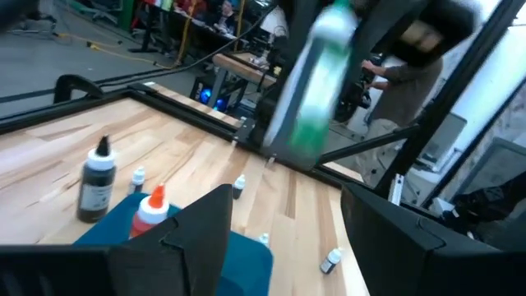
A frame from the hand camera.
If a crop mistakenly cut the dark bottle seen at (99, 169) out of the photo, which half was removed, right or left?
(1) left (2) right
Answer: 1
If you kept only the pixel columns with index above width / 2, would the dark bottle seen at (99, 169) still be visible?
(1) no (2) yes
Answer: 1
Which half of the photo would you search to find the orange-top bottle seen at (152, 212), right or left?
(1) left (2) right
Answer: 1
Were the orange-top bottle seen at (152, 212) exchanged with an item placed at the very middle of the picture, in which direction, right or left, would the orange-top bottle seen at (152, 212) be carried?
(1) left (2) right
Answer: 2
